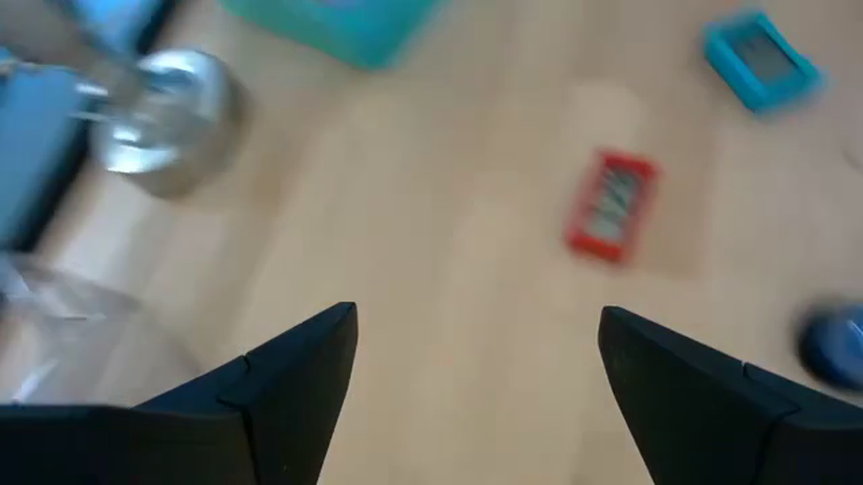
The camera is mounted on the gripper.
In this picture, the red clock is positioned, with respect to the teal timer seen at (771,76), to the left.
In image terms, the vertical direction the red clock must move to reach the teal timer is up.
